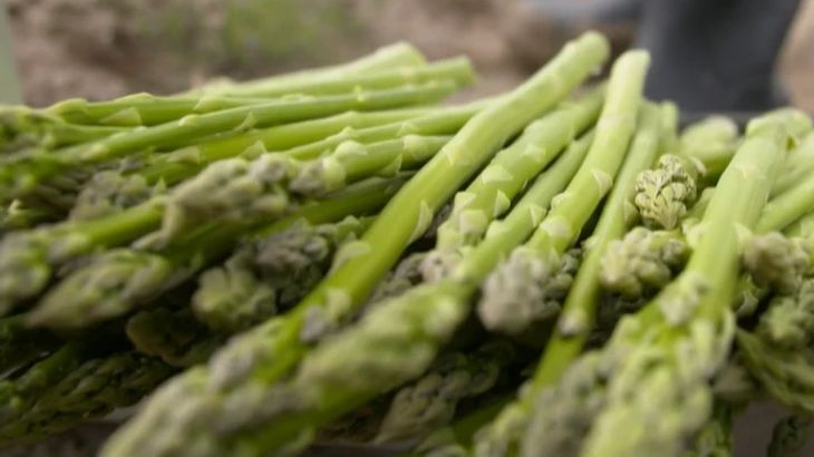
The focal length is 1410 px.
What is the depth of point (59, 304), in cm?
80.6
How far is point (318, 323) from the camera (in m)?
0.809
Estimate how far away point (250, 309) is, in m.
0.832
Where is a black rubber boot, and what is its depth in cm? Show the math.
Position in the image: (589, 9)
Opposite edges: (525, 8), (640, 7)
Apparent size = sqrt((640 - 525)^2 + (8 - 7)^2) = 115 px
Actual size ≈ 15.0 cm
Depth = focal length * actual size / apparent size = 1410 * 15.0 / 115 = 183.9 cm
